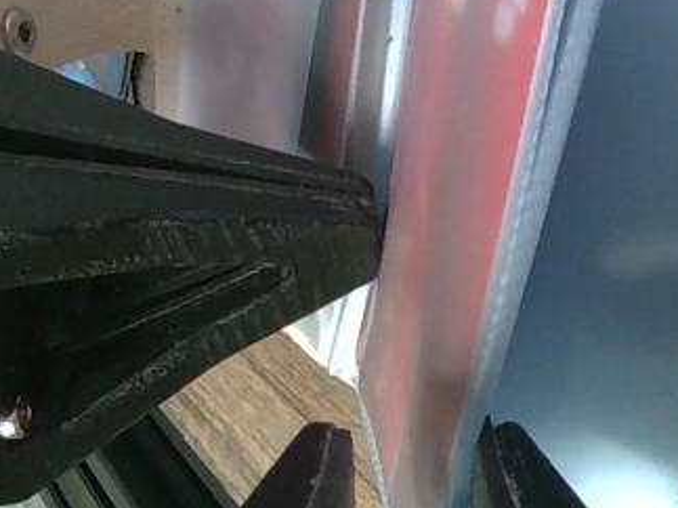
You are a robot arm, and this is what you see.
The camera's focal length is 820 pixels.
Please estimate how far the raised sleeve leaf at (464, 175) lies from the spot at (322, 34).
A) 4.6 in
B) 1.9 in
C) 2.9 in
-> B
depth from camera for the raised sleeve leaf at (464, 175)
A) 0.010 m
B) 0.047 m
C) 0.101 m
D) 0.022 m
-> C
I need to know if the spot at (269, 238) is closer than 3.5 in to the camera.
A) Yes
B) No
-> B
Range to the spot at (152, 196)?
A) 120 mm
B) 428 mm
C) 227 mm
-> A
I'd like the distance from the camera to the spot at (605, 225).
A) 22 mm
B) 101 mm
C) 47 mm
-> B
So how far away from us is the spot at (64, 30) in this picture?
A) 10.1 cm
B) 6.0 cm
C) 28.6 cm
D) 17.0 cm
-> D
